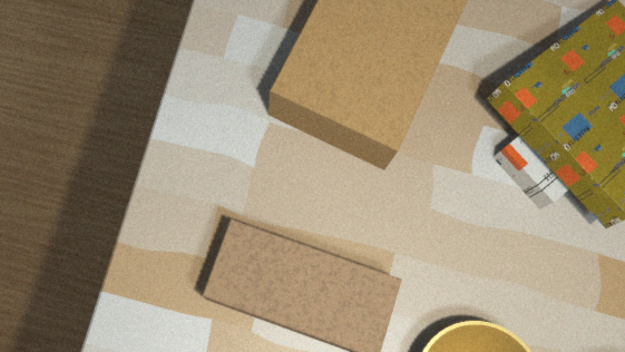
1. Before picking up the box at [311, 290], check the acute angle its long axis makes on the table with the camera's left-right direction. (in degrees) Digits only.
18
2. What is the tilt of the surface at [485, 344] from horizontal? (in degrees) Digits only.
59
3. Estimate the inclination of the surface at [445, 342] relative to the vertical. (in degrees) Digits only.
31
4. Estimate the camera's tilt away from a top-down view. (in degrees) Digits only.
15
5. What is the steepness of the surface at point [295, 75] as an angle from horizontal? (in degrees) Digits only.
0
